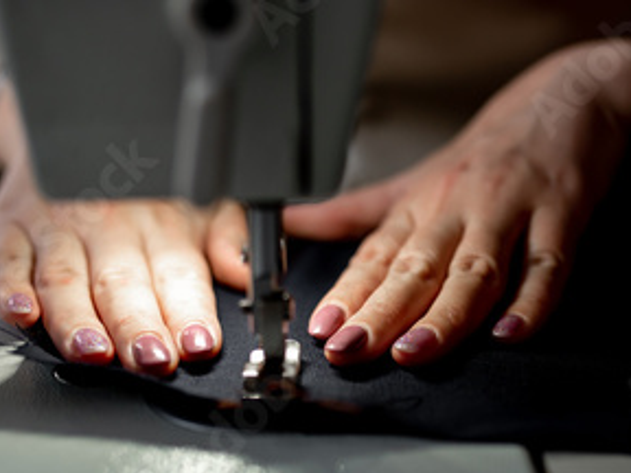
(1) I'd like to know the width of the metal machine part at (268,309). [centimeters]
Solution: Just about 1.4 centimeters.
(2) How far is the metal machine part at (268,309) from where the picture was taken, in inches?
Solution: It's 17.9 inches away.
